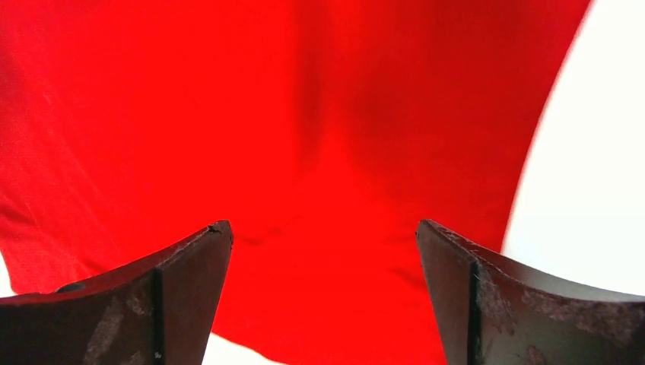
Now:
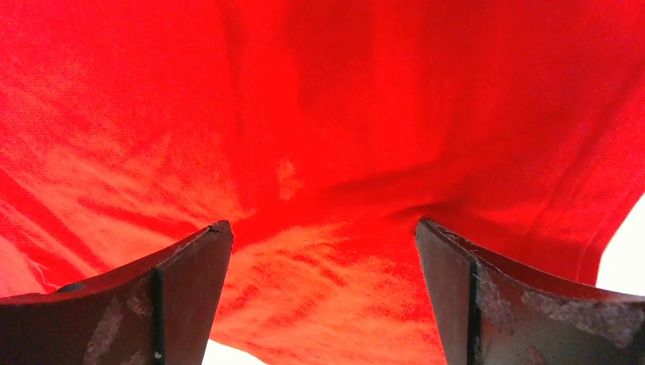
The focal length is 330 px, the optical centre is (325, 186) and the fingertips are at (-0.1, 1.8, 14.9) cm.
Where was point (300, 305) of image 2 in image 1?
[297, 299]
